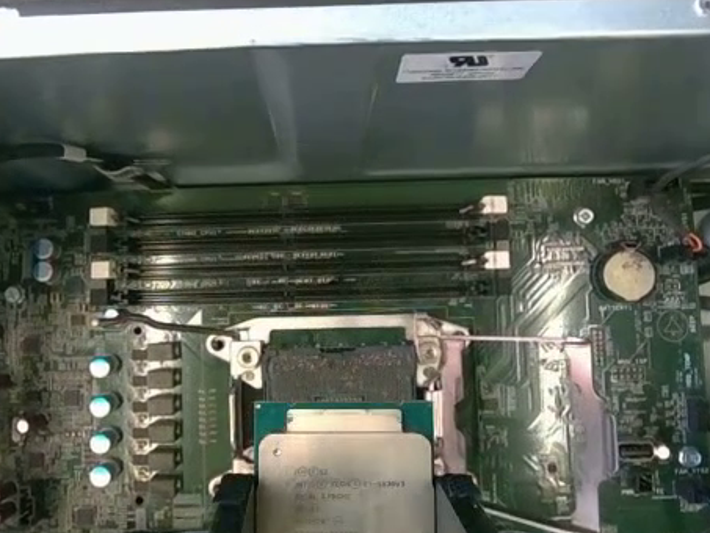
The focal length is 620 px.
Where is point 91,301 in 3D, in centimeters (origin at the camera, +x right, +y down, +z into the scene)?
(-9.8, 1.3, 22.6)

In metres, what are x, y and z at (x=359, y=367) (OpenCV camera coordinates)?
(0.002, 0.039, 0.241)

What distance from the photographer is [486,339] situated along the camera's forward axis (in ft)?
0.810

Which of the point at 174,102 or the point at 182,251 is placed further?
the point at 182,251

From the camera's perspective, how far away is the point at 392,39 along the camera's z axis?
10.2 centimetres

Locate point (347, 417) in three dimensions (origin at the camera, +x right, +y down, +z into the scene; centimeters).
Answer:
(-0.2, 3.9, 16.0)

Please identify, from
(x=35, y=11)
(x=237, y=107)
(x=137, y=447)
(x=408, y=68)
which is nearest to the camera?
(x=35, y=11)

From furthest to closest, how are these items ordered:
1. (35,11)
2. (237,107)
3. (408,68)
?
(237,107), (408,68), (35,11)

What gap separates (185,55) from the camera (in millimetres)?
103

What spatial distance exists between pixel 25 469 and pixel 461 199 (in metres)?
0.201

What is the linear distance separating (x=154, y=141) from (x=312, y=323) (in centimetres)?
9.2

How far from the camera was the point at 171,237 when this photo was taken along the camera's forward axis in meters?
0.242

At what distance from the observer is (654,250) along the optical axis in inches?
10.05

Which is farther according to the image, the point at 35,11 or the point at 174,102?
the point at 174,102

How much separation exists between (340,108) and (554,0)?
0.071 metres

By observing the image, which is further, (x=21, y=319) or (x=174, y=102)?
(x=21, y=319)

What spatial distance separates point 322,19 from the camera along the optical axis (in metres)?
0.100

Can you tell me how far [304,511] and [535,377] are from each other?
0.417 feet

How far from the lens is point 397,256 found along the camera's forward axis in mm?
247

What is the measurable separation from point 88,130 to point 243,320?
9.5 centimetres

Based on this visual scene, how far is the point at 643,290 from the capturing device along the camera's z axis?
0.812ft

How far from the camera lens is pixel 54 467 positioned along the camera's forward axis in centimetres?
23.5

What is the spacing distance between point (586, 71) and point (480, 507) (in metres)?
0.100
